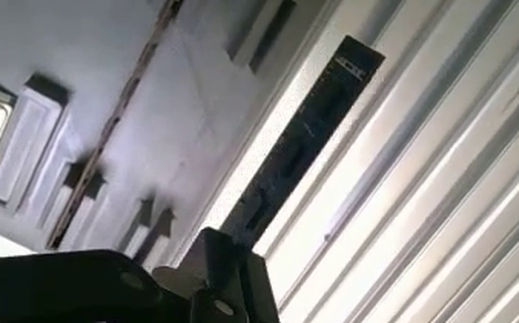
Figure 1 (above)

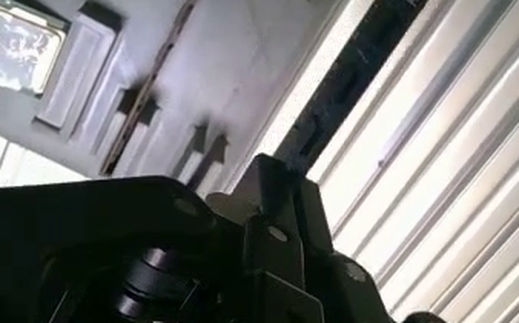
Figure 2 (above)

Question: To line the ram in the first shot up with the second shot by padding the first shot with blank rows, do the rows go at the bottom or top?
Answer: bottom

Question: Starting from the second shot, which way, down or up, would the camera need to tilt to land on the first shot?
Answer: up

